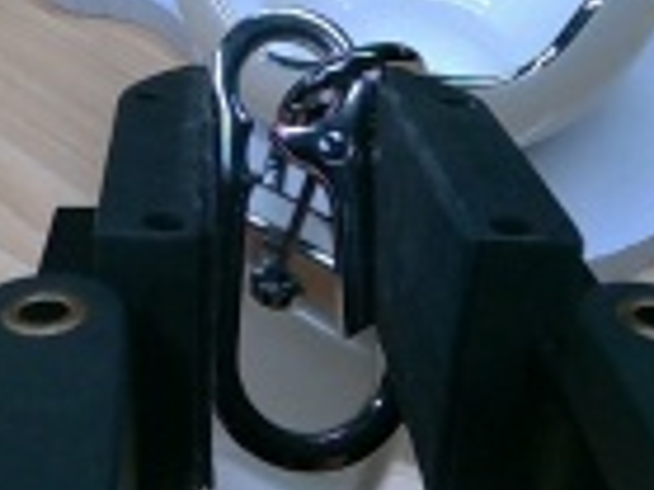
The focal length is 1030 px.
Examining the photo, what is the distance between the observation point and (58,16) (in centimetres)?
36.6

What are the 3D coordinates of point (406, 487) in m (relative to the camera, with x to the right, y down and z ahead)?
(0.018, 0.057, 0.258)

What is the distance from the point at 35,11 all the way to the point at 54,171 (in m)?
0.083

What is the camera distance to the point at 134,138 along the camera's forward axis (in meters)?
0.092

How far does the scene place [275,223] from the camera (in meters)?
0.110

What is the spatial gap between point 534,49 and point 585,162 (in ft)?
0.124

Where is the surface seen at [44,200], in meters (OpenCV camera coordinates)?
(-0.088, -0.014, 0.312)

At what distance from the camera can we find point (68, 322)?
0.071 metres

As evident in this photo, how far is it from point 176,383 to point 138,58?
0.286 meters

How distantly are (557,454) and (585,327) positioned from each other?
0.039 feet

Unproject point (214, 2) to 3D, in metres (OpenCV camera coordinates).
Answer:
(-0.029, -0.061, 0.252)

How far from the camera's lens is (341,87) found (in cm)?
11.6

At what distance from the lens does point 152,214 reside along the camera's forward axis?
80 millimetres

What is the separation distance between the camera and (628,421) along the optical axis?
0.221 feet

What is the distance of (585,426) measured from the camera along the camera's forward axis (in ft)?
0.242

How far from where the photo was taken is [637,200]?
296mm
